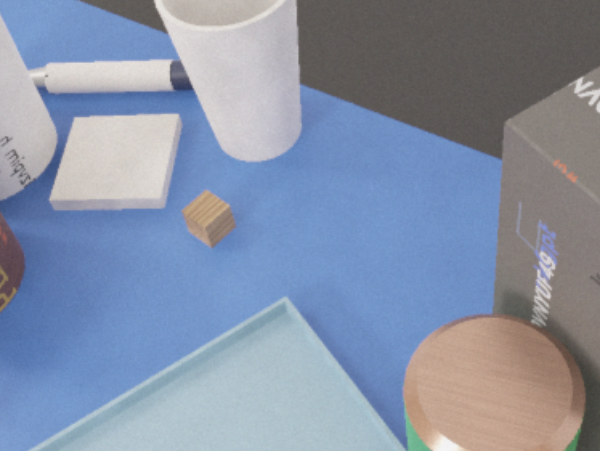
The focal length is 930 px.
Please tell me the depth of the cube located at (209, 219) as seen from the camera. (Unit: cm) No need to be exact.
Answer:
47
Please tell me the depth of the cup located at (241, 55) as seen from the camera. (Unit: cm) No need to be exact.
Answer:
45
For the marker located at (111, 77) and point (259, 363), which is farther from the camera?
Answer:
marker located at (111, 77)
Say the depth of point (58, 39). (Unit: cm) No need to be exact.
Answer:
61
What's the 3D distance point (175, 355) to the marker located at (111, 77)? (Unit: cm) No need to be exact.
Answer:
19
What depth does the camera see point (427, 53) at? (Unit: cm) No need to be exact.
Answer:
152
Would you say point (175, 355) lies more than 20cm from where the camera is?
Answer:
yes
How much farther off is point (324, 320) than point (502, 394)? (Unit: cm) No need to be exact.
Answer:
18
